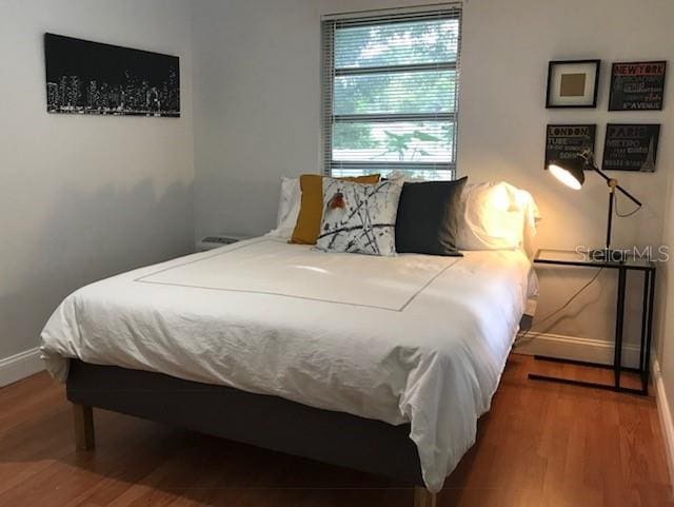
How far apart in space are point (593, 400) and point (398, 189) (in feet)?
4.53

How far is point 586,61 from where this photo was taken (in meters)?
3.21

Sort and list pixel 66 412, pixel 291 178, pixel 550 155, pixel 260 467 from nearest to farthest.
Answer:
pixel 260 467 < pixel 66 412 < pixel 550 155 < pixel 291 178

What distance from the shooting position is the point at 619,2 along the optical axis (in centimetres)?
313

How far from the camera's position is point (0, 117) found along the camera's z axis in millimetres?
2973

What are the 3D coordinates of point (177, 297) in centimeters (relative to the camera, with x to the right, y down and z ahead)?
(-57, 16, 221)

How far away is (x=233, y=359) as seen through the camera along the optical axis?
2.01 metres

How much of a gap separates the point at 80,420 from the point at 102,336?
45 centimetres

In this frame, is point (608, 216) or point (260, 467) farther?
point (608, 216)

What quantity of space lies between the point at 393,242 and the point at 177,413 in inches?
52.1

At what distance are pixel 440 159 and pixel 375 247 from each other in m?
0.95

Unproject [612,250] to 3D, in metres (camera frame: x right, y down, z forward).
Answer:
(1.45, -0.02, 3.27)

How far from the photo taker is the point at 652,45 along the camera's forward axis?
309 cm

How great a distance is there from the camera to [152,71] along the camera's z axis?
3844 millimetres

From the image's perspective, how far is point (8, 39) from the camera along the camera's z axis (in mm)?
2975

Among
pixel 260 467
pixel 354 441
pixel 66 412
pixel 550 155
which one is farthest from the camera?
pixel 550 155

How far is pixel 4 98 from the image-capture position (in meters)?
2.98

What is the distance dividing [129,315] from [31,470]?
0.73m

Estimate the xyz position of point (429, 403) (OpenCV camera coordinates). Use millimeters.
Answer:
(254, 412, 1710)

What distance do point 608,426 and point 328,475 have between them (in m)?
1.27

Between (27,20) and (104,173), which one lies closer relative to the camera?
(27,20)

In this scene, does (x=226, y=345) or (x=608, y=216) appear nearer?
(x=226, y=345)

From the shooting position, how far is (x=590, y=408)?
2871mm
